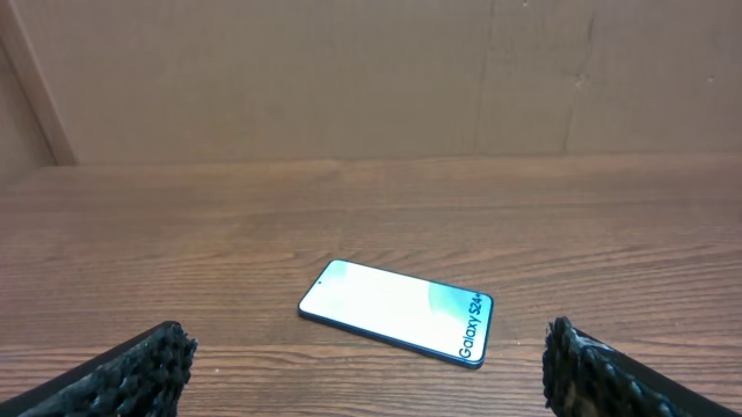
From the image, estimate how long the phone really is. (Unit: centimeters)
15.7 centimetres
Let me know the depth of the phone. (Unit: centimeters)
31.1 centimetres
